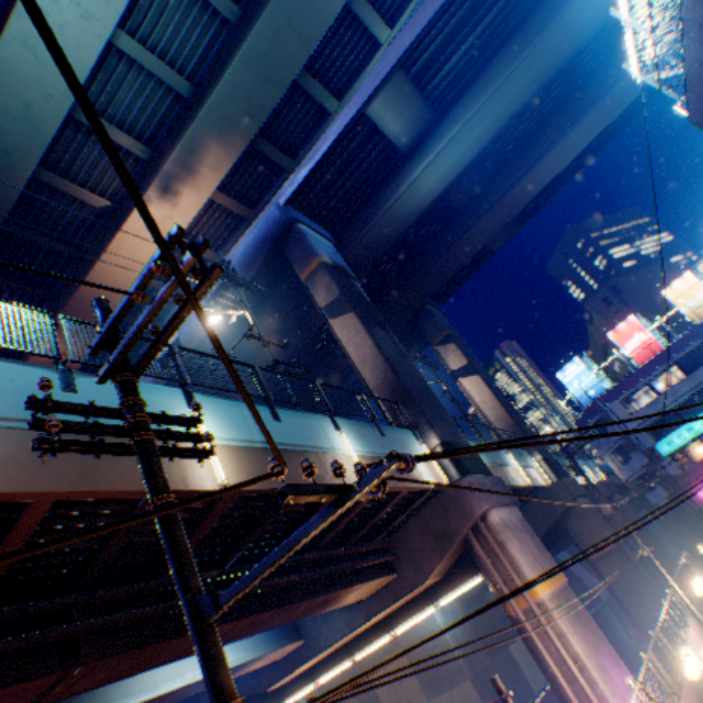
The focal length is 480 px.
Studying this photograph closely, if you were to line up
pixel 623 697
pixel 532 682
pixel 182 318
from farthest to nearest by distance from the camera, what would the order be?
pixel 532 682, pixel 623 697, pixel 182 318

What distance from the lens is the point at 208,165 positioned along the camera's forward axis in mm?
19469

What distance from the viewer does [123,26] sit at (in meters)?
16.7

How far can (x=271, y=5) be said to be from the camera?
16.7 m

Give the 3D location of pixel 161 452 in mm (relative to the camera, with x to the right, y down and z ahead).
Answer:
(-1973, 1074, 5032)

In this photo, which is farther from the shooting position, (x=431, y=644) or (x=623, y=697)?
(x=431, y=644)

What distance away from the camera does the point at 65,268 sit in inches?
849

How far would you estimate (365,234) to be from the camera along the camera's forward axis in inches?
1088

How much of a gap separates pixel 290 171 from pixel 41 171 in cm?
968

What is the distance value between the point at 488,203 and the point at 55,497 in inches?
1161

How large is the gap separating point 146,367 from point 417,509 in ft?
49.9

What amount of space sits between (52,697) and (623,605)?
89.7 feet

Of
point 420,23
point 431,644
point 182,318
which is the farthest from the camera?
point 431,644

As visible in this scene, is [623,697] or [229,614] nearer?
[229,614]

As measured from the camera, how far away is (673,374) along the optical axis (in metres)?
41.7

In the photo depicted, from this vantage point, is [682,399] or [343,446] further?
[682,399]

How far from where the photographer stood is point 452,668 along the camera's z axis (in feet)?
81.7

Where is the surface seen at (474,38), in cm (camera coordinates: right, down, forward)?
(588, -1456, 2418)

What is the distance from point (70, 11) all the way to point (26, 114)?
326 cm

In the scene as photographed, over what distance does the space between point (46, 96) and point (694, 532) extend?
162 ft

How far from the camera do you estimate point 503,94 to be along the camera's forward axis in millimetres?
25079

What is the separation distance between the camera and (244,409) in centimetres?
1168

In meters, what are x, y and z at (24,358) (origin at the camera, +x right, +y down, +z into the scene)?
(-14.78, 0.44, 22.52)
